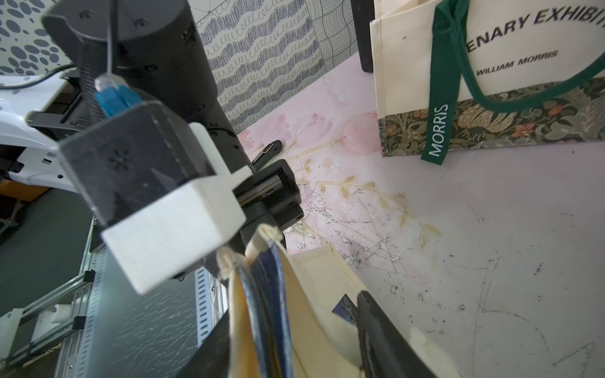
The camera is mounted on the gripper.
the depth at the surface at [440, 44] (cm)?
26.3 cm
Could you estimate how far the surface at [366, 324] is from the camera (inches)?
3.2 in
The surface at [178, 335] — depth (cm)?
45.6 cm
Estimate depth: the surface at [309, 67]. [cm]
63.6 cm
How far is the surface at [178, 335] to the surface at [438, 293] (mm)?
513 mm
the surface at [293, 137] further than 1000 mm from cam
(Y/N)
N
